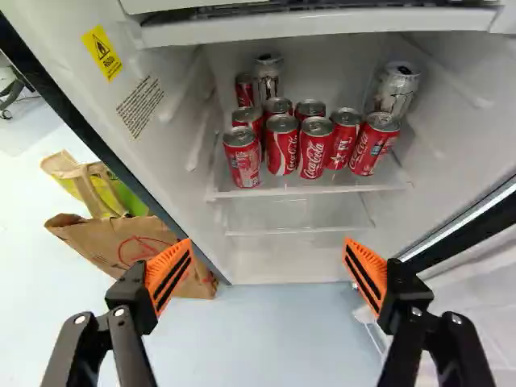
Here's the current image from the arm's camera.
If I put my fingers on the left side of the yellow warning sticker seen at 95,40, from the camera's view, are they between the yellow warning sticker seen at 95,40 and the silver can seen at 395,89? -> no
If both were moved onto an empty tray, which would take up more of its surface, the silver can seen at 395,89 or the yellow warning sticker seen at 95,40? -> the silver can
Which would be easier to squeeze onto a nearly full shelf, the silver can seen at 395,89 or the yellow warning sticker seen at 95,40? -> the yellow warning sticker
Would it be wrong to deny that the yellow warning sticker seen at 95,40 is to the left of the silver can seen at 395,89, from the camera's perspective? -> yes
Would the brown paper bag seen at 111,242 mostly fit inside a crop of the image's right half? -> no
